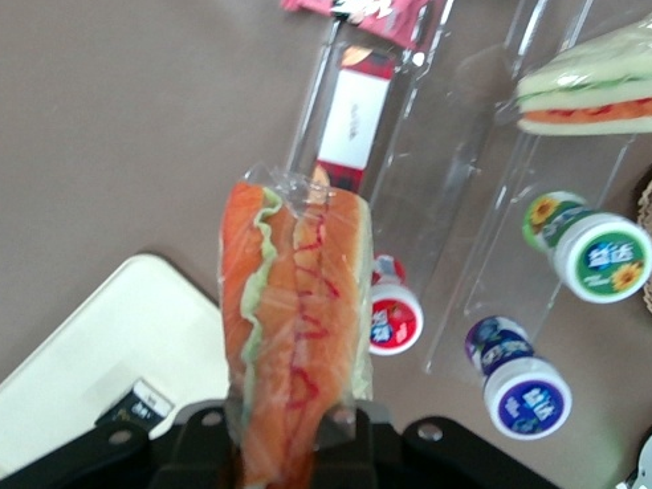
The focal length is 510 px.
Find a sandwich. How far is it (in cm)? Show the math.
Location: (296, 253)
Edge pixels: (225, 347), (367, 350)
Span in pixels = sqrt((367 - 225)^2 + (350 - 347)^2) = 142 px
Actual span ≈ 3.3 cm
Distance from the camera = focal length * actual span / span in pixels = 510 * 3.3 / 142 = 11.9 cm
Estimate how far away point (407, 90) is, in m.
0.508
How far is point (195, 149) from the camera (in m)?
0.533
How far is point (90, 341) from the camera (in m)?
0.593
